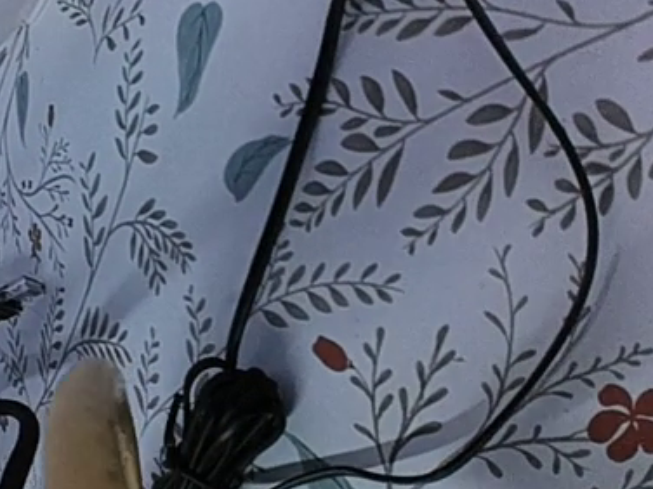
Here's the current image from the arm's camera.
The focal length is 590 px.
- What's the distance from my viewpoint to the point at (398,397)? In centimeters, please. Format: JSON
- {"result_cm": 11.7}
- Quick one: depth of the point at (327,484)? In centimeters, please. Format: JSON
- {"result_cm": 12.9}
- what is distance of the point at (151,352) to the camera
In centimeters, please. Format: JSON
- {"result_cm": 16.9}
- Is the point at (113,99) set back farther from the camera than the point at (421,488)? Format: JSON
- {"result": true}
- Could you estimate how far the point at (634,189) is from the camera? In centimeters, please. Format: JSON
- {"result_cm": 8.7}
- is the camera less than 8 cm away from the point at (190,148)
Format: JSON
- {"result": false}
